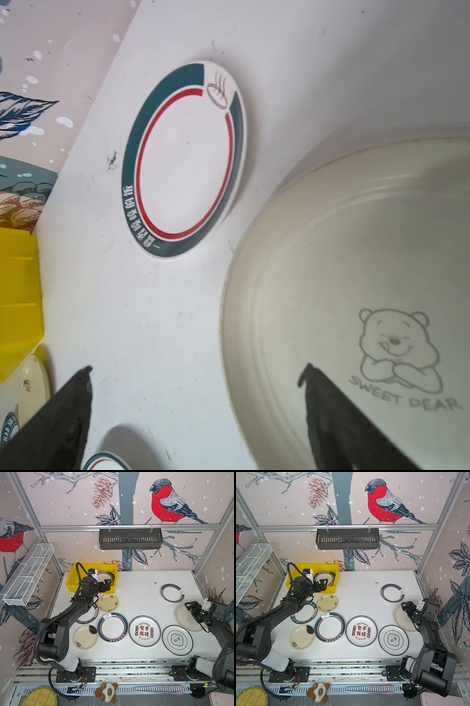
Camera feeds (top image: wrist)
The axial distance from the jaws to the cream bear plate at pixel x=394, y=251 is 0.06 meters.
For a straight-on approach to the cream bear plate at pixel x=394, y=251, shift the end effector 0.11 meters to the right and 0.01 meters up.
